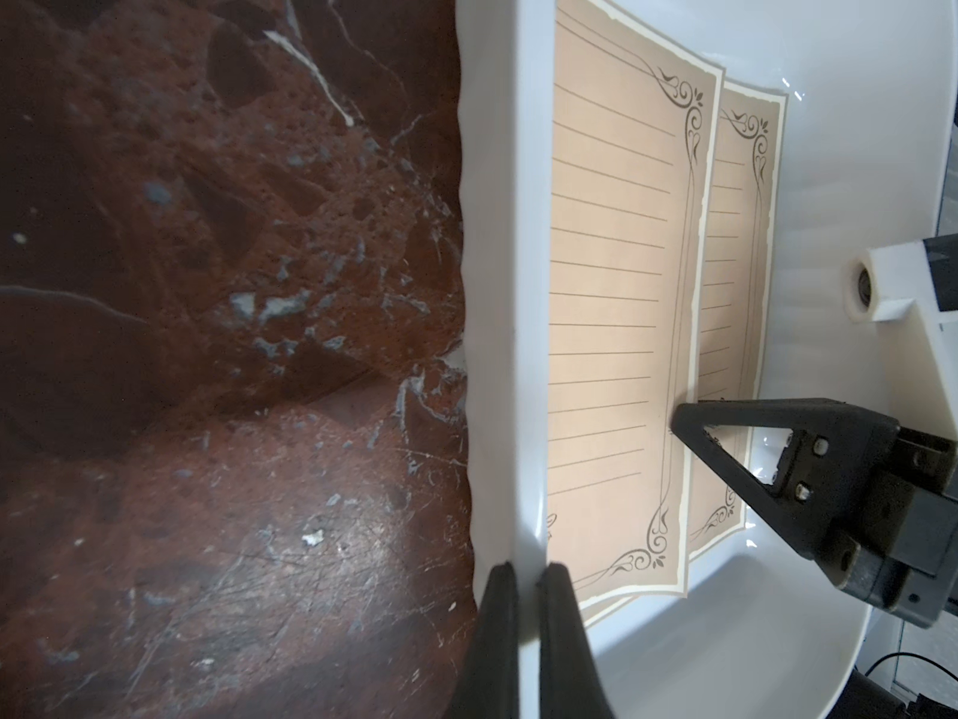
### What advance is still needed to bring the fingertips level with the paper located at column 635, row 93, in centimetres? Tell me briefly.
13.6 centimeters ahead.

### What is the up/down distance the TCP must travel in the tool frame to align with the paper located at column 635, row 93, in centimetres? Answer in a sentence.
I'd say 10.4 centimeters up.

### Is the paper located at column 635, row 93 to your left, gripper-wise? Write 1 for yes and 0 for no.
0

